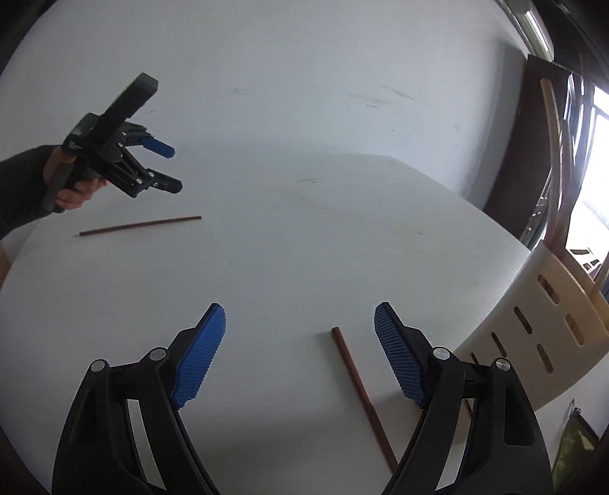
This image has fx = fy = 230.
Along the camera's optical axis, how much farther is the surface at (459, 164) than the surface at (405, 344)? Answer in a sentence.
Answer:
The gap is 1074 mm.
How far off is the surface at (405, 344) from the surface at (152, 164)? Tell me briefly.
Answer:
743 mm
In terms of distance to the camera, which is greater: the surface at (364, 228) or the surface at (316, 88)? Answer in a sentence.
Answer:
It's the surface at (316, 88).
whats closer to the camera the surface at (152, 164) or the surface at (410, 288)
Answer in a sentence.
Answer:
That would be the surface at (410, 288).
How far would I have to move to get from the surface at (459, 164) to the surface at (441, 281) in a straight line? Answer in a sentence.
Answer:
They're about 1249 mm apart.
